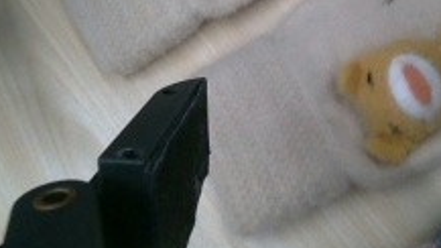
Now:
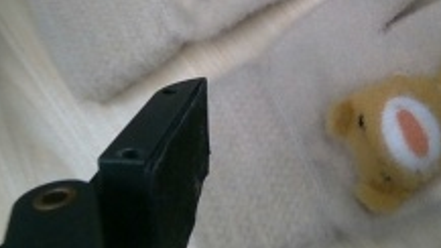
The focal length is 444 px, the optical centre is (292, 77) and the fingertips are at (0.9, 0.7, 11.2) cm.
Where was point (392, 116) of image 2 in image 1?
[398, 70]
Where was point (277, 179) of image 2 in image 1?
[293, 136]
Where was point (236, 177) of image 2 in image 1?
[255, 135]
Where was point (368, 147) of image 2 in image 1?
[377, 101]
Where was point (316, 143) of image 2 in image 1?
[328, 103]
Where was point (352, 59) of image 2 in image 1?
[359, 28]
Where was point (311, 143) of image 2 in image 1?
[324, 103]
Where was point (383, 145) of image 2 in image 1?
[390, 97]
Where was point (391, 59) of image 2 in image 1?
[395, 26]
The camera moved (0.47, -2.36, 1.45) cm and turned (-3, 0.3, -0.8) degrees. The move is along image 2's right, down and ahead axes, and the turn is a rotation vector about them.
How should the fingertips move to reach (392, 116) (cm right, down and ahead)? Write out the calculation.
Same point in image 1: (398, 70)
Lens distortion: small
Without the rotation = (398, 70) rotated by (3, -0.3, 0.8) degrees = (396, 48)
Disparity in y = 48 - 116 = -68 px
Pixels from centre = 48 - 77 = -29 px
Depth = (focal length · move down - pixels from centre · move ahead) / disparity = (444 · (-2.36) - (-29) · 1.45) / (-68) = (-1047.84 - (-42.05)) / (-68) = -1005.79 / (-68) = 14.8 cm
Right of the camera = (x - centre x) · depth / focal length = (392 - 292) · 14.8 / 444 = 3.3 cm
Down from the camera = (y - centre y) · depth / focal length = (116 - 77) · 14.8 / 444 = 1.3 cm
From the fingertips = (right, down, depth) - fingertips = (3.3, 1.3, 14.8) - (0.9, 0.7, 11.2) = (2.4, 0.6, 3.6) cm
If I closed now, would that point be between the fingertips? no
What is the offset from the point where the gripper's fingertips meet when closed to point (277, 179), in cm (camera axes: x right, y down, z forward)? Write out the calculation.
Same point in image 1: (293, 136)
Lens distortion: small
Without the rotation = (293, 136) rotated by (3, -0.3, 0.8) degrees = (290, 112)
Disparity in y = 112 - 179 = -67 px
Pixels from centre = 112 - 77 = 35 px
Depth = (focal length · move down - pixels from centre · move ahead) / disparity = (444 · (-2.36) - 35 · 1.45) / (-67) = (-1047.84 - 50.75) / (-67) = -1098.59 / (-67) = 16.4 cm
Right of the camera = (x - centre x) · depth / focal length = (277 - 292) · 16.4 / 444 = -0.6 cm
Down from the camera = (y - centre y) · depth / focal length = (179 - 77) · 16.4 / 444 = 3.8 cm
From the fingertips = (right, down, depth) - fingertips = (-0.6, 3.8, 16.4) - (0.9, 0.7, 11.2) = (-1.5, 3.1, 5.2) cm
If I closed now, would that point be between the fingertips? no
